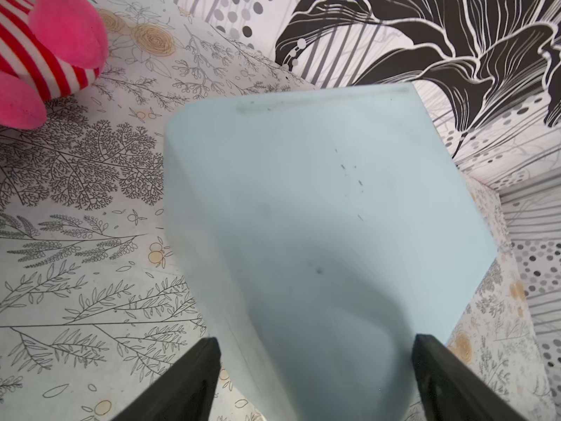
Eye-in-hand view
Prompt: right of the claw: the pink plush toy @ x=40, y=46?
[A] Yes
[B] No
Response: [B] No

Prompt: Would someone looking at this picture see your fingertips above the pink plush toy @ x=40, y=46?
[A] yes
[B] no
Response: [B] no

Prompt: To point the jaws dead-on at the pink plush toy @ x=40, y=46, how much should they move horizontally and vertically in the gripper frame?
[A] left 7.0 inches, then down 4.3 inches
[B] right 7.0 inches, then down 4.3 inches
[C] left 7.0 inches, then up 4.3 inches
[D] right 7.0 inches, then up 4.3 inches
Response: [C] left 7.0 inches, then up 4.3 inches

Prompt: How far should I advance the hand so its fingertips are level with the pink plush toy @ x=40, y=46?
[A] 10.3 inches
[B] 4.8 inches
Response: [B] 4.8 inches

